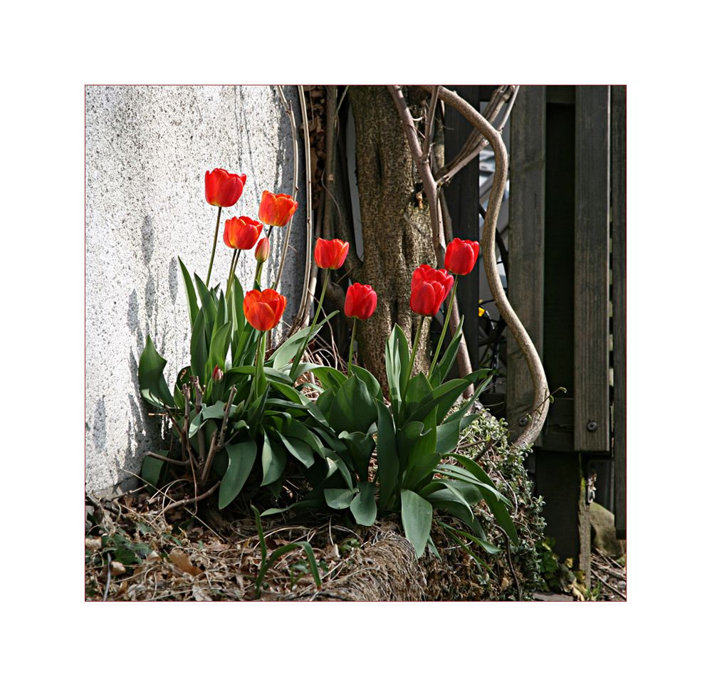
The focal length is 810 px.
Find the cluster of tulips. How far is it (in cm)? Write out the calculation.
Location: (346, 410)
Endpoints: (186, 299), (514, 530)
Size in the image = sqrt((514 - 186)**2 + (530 - 299)**2) = 401 px
Real size ~ 52.5 cm
Depth = focal length * real size / size in the image = 810 * 52.5 / 401 = 106.0 cm
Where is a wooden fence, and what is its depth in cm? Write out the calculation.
Location: (566, 292)
Endpoints: (552, 89), (584, 566)
Size in the image = sqrt((584 - 552)**2 + (566 - 89)**2) = 478 px
Real size ~ 83.0 cm
Depth = focal length * real size / size in the image = 810 * 83.0 / 478 = 140.6 cm
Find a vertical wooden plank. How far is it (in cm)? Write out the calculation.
Location: (618, 296)
Endpoints: (618, 86), (621, 538)
Size in the image = sqrt((621 - 618)**2 + (538 - 86)**2) = 452 px
Real size ~ 76.0 cm
Depth = focal length * real size / size in the image = 810 * 76.0 / 452 = 136.2 cm
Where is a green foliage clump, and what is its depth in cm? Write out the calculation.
Location: (521, 515)
Endpoints: (497, 599), (503, 420)
Size in the image = sqrt((503 - 497)**2 + (599 - 420)**2) = 179 px
Real size ~ 26.9 cm
Depth = focal length * real size / size in the image = 810 * 26.9 / 179 = 121.7 cm
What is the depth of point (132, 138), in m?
1.077
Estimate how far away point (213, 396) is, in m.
1.067
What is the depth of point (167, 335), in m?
1.156
